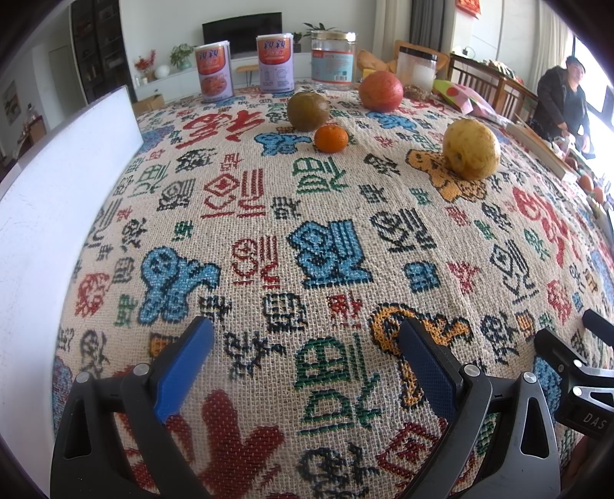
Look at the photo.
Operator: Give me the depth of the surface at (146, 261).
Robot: 13.8 cm
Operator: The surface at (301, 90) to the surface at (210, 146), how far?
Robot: 25.0 cm
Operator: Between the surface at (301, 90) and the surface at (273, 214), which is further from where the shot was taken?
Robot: The surface at (301, 90)
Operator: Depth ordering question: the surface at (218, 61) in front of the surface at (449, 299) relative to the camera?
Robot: No
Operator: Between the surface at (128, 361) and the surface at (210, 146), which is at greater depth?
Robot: The surface at (210, 146)
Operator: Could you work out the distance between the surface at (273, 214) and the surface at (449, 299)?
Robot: 12.8 cm
